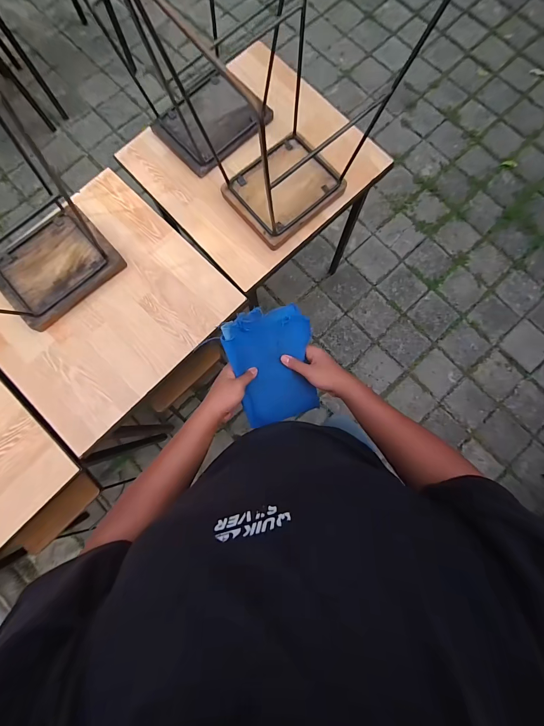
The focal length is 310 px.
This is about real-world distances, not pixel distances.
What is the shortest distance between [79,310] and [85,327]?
5.1 cm

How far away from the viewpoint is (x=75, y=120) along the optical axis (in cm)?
188.3

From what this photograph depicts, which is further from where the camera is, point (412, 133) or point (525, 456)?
point (412, 133)

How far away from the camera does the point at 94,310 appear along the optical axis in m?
0.871

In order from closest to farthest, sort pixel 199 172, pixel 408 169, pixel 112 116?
pixel 199 172
pixel 408 169
pixel 112 116

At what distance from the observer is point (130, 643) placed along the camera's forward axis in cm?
21.6

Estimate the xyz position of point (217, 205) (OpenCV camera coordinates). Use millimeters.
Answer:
(-160, -464, 920)

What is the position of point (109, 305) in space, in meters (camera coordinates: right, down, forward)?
(-0.456, -0.161, 0.873)

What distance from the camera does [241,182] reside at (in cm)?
89.6

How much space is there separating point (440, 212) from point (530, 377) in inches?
39.43

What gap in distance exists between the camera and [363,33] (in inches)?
79.39

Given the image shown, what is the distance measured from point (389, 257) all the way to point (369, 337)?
1.499 ft

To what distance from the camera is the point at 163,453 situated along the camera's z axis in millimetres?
493

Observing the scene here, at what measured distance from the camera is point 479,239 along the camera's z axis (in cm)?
172.6

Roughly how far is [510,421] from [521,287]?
2.383 feet

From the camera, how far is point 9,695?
0.190 metres

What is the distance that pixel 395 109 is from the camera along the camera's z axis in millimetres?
1971

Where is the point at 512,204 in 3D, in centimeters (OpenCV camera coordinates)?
(135.6, -89.2, 175.1)

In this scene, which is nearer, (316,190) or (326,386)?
(326,386)

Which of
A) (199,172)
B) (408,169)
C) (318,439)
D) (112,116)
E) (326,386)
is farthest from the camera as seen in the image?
(112,116)

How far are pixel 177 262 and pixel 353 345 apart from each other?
1.029m

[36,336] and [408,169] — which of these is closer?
[36,336]

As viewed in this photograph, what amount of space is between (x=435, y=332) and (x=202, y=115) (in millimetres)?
1390
